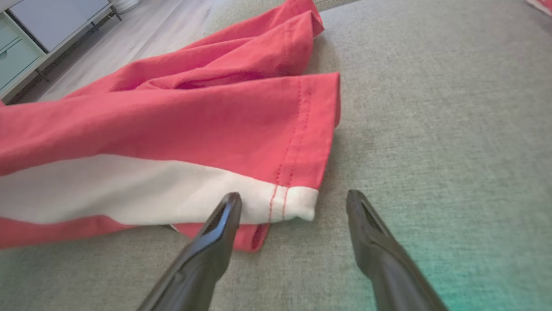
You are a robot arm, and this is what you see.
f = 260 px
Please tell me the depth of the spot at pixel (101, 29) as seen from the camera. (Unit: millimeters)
2629 mm

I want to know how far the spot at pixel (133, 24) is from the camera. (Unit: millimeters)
2321 mm

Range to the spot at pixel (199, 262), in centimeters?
7.3 cm

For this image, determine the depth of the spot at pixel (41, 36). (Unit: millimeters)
1876 mm

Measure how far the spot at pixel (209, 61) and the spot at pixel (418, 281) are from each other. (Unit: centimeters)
19.1 cm

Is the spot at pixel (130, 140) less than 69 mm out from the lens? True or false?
false

